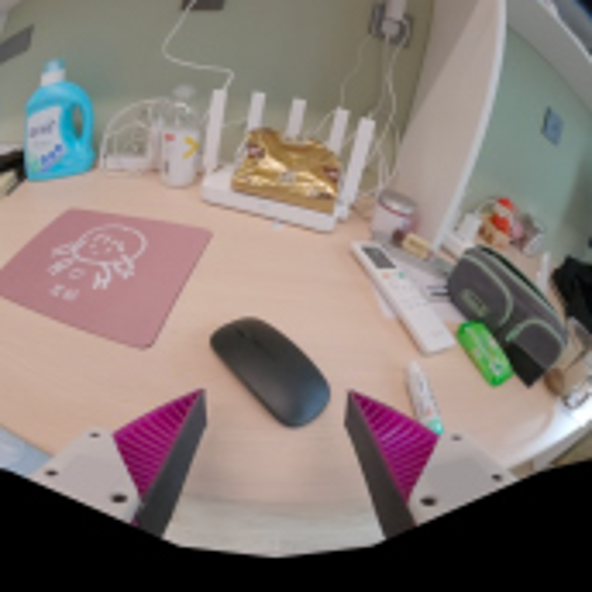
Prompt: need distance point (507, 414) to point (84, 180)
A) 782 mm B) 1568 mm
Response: A)

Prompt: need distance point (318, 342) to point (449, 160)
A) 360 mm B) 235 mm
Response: A)

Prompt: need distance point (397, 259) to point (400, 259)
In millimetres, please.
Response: 6 mm.

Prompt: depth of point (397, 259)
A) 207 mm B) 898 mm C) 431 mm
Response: C)

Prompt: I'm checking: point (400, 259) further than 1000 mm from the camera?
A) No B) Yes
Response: A)

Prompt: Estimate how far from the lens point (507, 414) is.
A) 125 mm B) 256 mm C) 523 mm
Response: B)

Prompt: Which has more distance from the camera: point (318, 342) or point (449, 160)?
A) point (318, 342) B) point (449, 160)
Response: B)

